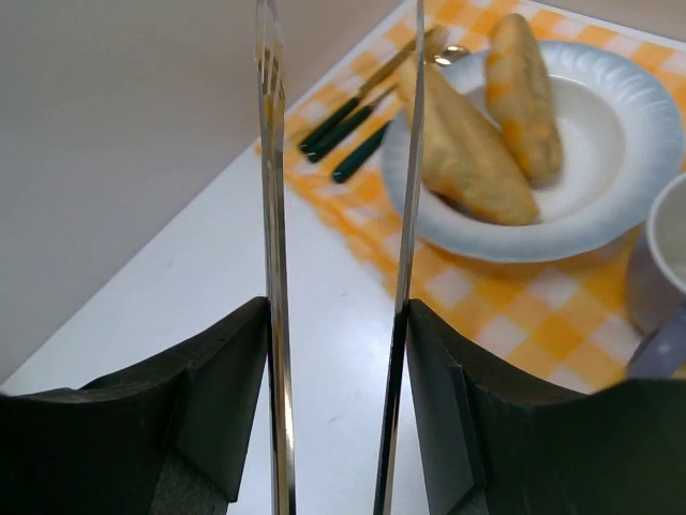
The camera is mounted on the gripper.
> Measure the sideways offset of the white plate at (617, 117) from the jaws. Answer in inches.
right by 7.9 in
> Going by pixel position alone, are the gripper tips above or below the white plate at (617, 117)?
below
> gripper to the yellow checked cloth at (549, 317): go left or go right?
right
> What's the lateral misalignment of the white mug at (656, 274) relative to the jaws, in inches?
right by 5.9 in
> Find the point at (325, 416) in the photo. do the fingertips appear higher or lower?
higher
